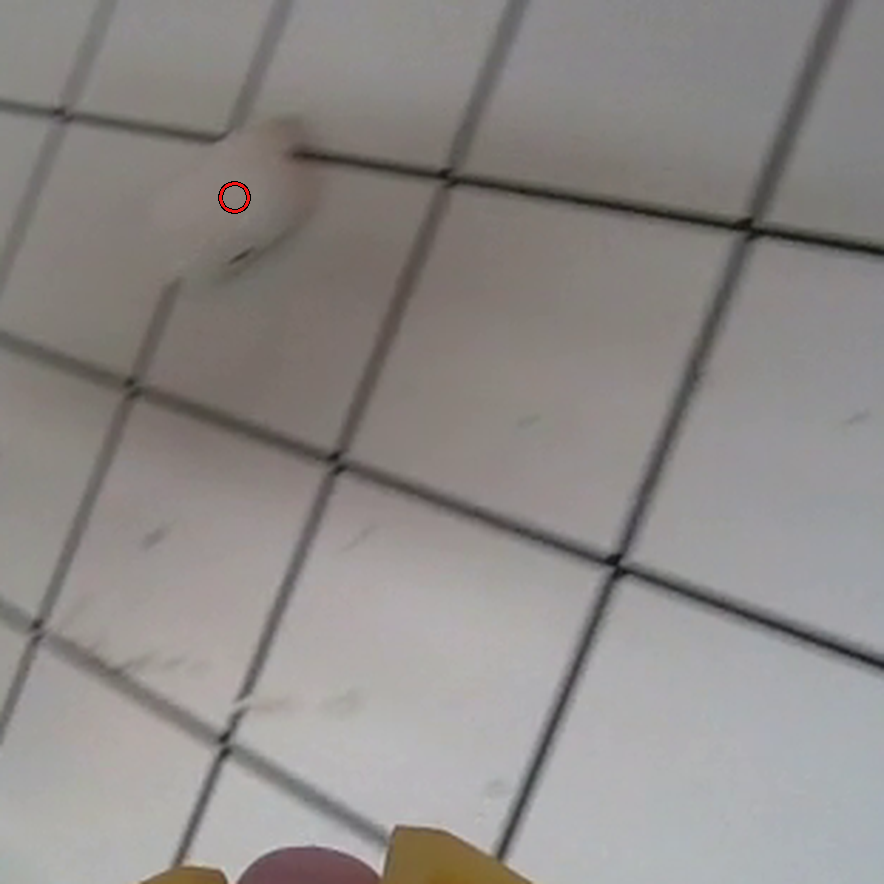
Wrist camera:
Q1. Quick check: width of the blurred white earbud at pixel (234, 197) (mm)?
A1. 58 mm

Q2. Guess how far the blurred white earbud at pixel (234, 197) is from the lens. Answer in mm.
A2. 393 mm

